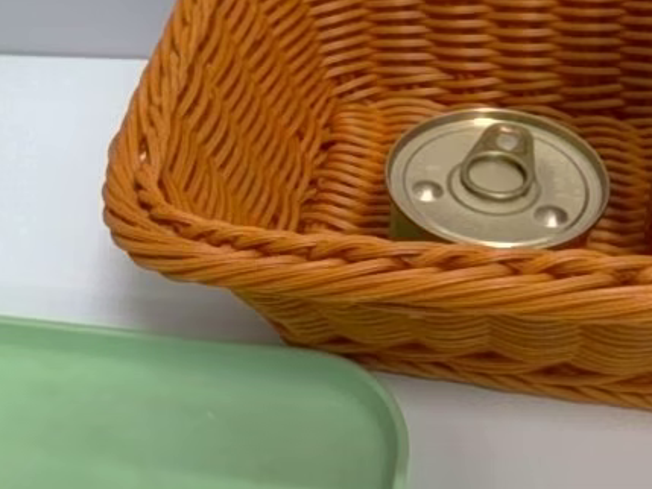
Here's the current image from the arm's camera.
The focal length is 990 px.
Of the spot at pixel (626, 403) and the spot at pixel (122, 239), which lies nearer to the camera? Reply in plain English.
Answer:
The spot at pixel (122, 239) is nearer.
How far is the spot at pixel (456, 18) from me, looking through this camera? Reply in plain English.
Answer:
About 14.8in.
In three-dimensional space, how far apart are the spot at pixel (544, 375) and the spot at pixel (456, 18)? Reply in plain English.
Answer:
I get 5.8in.
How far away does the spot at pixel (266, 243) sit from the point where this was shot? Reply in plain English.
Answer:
9.3in.
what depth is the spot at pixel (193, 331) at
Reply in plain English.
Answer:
Roughly 13.0in from the viewpoint.
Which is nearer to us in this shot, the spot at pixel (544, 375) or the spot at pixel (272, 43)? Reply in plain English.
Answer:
Pretty sure it's the spot at pixel (544, 375).
